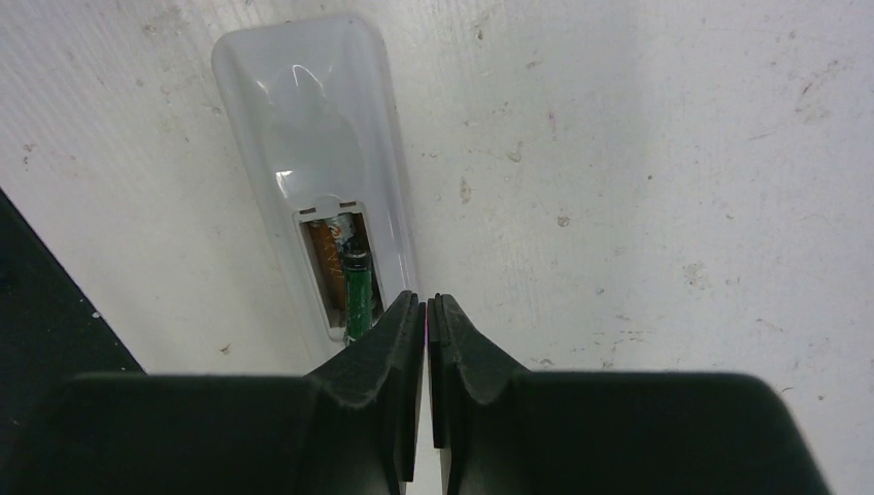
1. Horizontal alignment with the white remote control at [309, 134] requires moving which way, left or right? Tell me briefly.
To reach the white remote control at [309, 134], the hand has to go left.
